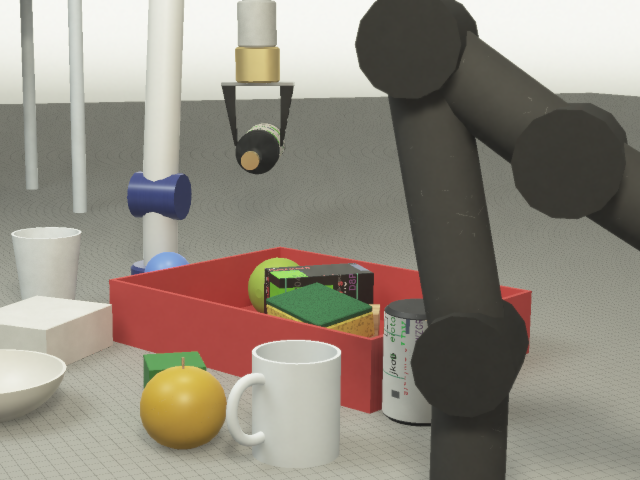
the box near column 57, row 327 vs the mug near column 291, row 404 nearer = the mug
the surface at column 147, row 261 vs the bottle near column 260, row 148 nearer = the surface at column 147, row 261
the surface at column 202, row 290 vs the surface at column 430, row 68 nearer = the surface at column 430, row 68
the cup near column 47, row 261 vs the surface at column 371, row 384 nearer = the surface at column 371, row 384
